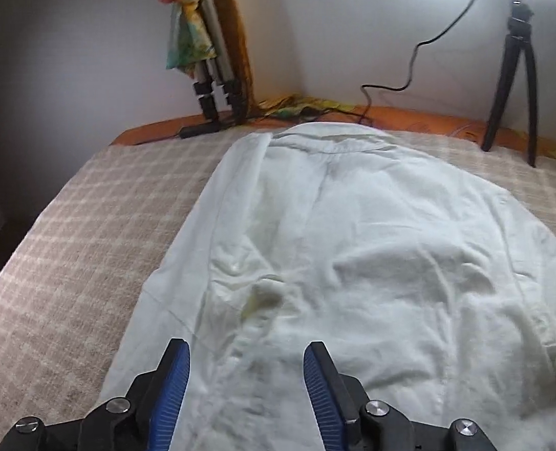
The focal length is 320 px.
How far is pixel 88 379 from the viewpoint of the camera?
20.8 cm

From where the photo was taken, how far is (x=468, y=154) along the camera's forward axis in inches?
13.05

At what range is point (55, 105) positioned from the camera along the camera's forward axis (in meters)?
0.57

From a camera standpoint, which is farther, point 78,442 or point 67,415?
point 67,415

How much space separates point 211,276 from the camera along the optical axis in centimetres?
25.0

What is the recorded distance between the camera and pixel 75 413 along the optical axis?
0.18 metres

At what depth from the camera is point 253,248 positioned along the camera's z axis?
0.26m

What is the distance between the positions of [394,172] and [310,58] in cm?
22.9

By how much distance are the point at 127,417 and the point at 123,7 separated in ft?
1.83

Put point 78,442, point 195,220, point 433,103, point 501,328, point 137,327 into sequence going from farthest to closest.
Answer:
point 433,103
point 195,220
point 137,327
point 501,328
point 78,442

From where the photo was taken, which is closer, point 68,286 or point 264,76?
point 68,286

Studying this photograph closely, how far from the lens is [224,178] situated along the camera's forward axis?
335 millimetres

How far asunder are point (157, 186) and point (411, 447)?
0.39 m

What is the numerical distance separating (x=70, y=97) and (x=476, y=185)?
73.3 cm

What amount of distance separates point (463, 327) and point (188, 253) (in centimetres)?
22.7

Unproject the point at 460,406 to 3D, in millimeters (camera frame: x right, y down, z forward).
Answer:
(117, 106, 152)

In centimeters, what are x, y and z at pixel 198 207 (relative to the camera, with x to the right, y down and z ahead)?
(-7.7, -1.8, 30.8)

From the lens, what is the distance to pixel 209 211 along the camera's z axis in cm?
30.1

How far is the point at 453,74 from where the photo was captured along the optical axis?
0.36m

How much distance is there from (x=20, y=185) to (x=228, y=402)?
1.15 m

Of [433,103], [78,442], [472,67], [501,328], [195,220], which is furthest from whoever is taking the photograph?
[433,103]

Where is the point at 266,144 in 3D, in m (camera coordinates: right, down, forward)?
(-0.011, -0.095, 0.368)

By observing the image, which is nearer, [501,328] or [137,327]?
[501,328]
